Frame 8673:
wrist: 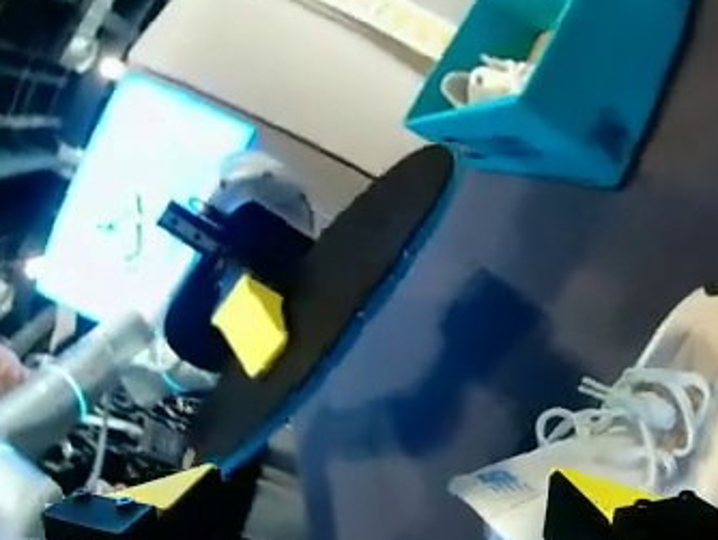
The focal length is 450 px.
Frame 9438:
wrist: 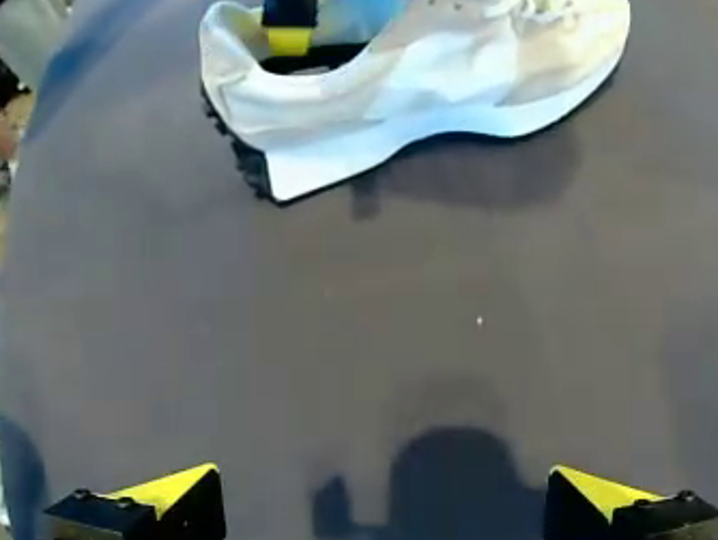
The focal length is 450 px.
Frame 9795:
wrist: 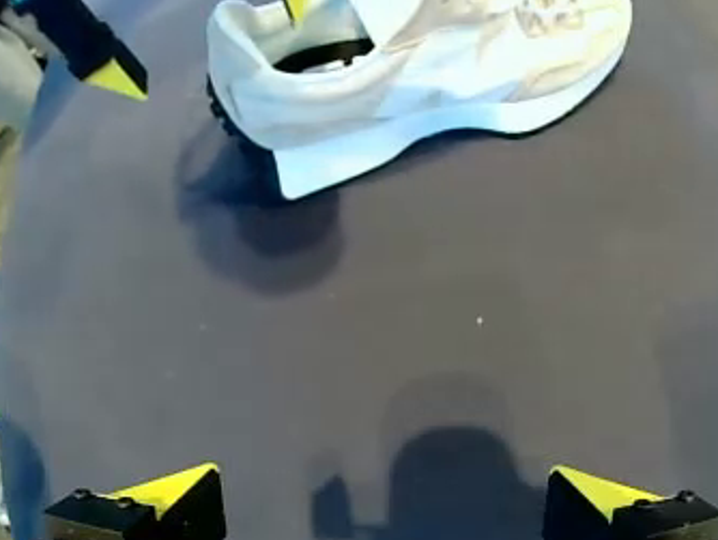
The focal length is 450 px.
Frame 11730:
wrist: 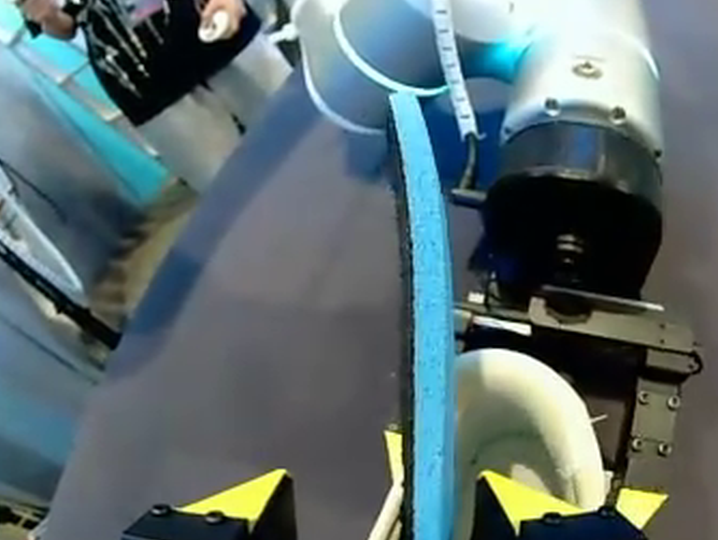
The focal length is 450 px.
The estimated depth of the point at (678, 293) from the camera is 21.2 centimeters.
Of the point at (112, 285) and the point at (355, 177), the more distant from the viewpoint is the point at (112, 285).
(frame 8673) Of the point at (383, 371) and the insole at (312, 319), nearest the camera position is the insole at (312, 319).
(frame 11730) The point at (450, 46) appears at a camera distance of 21.9 centimeters.
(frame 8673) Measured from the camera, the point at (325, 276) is 17.3 centimeters away.
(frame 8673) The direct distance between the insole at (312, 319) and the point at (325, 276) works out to 2.5 centimeters.
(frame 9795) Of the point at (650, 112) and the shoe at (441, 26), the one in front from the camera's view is the shoe at (441, 26).
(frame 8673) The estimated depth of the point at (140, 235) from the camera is 169.1 centimeters.
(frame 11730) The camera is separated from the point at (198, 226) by 44.0 centimeters.
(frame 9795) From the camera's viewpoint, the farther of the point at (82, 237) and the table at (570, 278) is the point at (82, 237).
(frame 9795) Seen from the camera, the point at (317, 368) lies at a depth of 24.9 centimeters.
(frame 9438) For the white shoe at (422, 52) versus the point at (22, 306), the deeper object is the point at (22, 306).
